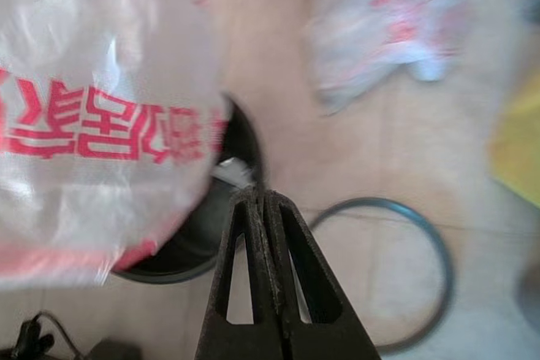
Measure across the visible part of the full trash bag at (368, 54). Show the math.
True span ≈ 22.6 cm
Edge pixels: (310, 54), (455, 54)
Apparent span = 455 − 310 = 145 px
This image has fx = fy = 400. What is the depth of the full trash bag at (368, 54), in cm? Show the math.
Distance = focal length × true span / apparent span = 400 × 22.6 / 145 = 62.3 cm
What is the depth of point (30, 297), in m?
0.783
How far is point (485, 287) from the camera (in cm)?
61.6
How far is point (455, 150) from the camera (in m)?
0.642
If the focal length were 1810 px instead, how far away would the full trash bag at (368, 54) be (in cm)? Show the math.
Distance = focal length × true span / apparent span = 1810 × 22.6 / 145 = 282.1 cm
